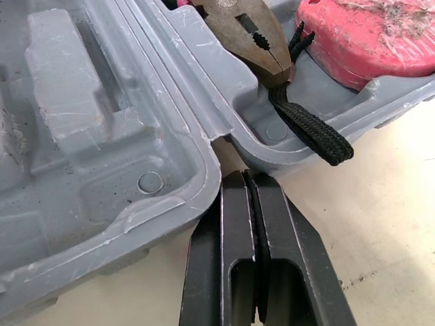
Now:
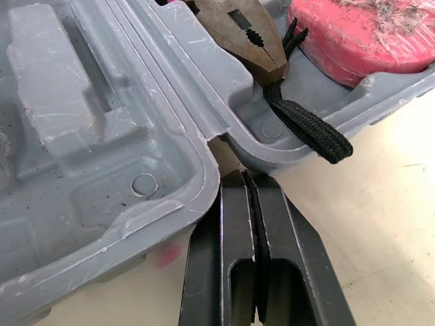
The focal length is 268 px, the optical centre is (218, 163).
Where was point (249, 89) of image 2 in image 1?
moved
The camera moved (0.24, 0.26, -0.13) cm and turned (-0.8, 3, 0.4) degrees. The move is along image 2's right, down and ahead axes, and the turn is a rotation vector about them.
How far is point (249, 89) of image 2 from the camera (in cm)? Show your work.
Match in image 1: it moved, so can't triangulate
Depth by eye ≈ 9.4 cm
